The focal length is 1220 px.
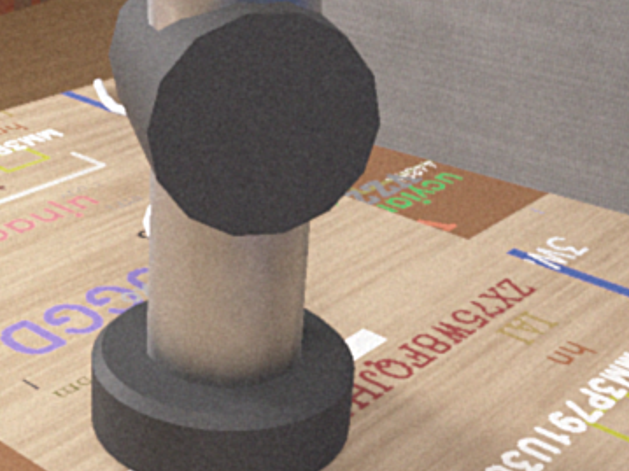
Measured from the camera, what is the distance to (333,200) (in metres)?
0.412

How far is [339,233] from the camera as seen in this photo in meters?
0.657

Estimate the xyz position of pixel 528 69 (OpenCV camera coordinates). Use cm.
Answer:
(12.2, -9.6, 71.0)

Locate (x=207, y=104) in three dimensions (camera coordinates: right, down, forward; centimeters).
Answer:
(-3.4, -4.1, 38.3)

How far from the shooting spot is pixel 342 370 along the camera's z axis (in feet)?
1.524

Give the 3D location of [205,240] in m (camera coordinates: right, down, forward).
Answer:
(-0.038, 0.002, 0.423)

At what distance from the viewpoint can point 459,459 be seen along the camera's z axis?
480 mm

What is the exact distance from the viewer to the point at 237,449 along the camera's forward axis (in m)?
0.433

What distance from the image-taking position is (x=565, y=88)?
0.702 m

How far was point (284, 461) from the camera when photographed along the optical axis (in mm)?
443

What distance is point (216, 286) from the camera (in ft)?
1.409

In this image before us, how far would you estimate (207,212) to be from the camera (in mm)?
400
